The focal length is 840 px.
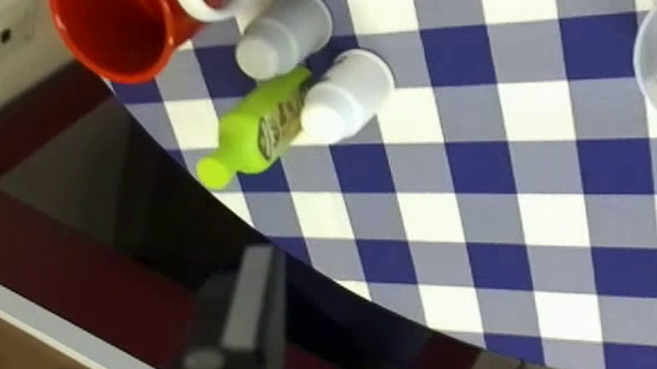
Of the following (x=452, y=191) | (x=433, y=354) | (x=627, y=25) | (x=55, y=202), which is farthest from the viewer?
(x=55, y=202)

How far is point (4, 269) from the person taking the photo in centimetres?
98.2

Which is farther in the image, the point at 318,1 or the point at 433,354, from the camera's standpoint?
the point at 433,354

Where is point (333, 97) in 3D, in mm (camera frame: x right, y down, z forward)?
(3, -53, 518)

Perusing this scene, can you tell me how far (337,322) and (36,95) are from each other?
56.4cm

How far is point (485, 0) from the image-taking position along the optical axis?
1.659 ft

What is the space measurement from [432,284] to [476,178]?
104 mm

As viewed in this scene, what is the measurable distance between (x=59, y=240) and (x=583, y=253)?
688 mm

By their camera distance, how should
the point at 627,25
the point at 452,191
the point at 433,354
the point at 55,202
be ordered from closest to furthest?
the point at 627,25 < the point at 452,191 < the point at 433,354 < the point at 55,202

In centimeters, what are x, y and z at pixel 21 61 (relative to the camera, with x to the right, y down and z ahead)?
(-41.6, -16.8, 115.5)

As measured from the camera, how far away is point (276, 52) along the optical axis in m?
0.518

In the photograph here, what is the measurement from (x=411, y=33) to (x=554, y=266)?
0.192 meters

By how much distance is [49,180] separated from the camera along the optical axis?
1.194 meters

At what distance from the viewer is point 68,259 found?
1021 millimetres

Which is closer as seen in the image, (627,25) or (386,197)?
(627,25)

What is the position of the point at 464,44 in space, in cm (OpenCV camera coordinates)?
(8.6, -8.8, 52.5)

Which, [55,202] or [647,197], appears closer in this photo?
[647,197]

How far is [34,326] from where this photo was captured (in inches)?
36.42

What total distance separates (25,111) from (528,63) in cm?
86.9

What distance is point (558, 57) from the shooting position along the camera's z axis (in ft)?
1.659

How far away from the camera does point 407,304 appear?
0.653 m

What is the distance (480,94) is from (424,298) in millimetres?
181

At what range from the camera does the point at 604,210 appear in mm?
545
